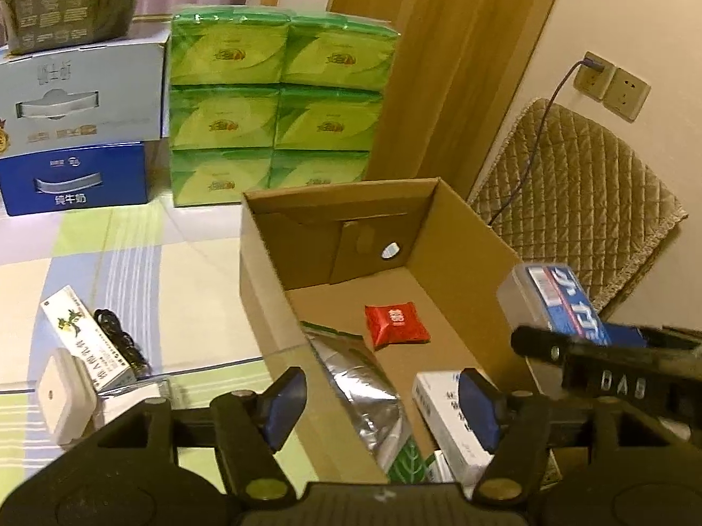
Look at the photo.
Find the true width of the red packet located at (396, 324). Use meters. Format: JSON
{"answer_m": 0.057}
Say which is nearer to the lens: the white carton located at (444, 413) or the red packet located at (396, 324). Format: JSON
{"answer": "white carton"}
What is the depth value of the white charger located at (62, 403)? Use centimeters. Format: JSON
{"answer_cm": 21.1}
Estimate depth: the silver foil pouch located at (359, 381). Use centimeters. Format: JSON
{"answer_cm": 30.8}
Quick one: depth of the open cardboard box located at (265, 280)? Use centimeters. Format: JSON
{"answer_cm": 27.8}
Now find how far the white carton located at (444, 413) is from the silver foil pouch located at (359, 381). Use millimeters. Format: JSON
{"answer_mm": 73}
